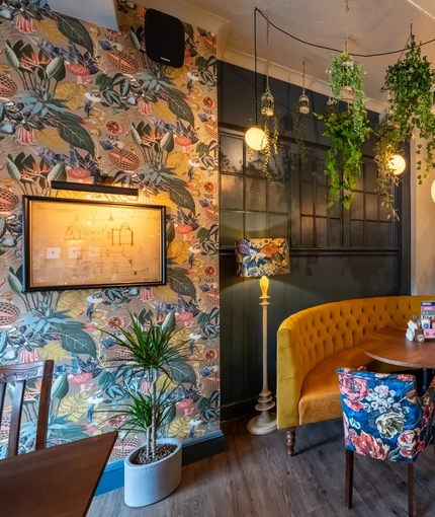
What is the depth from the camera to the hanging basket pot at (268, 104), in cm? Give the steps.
Opposite edges: (267, 88), (267, 116)
Real size across the view: about 23.1 cm
Size in pixels = 116 - 88 = 28 px
Focal length: about 260 px
Depth = focal length * real size / size in pixels = 260 * 23.1 / 28 = 214.5 cm
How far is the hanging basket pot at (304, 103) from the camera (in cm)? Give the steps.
Opposite edges: (303, 93), (304, 114)
Real size across the view: about 19.1 cm
Size in pixels = sqrt((304 - 303)^2 + (114 - 93)^2) = 21 px
Depth = focal length * real size / size in pixels = 260 * 19.1 / 21 = 236.5 cm
